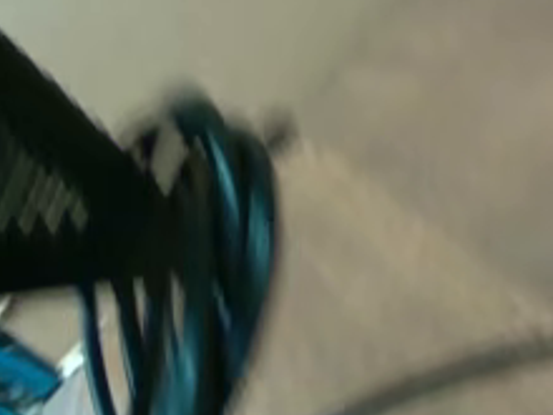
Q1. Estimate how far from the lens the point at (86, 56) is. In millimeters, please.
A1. around 834 mm

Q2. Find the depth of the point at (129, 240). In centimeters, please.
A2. around 15.8 cm

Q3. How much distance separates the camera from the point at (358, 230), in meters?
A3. around 0.636 m

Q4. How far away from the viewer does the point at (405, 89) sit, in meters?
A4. around 0.744 m

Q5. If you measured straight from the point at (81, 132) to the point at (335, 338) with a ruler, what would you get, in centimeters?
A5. around 43.4 cm

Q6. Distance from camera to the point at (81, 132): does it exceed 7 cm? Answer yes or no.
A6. yes

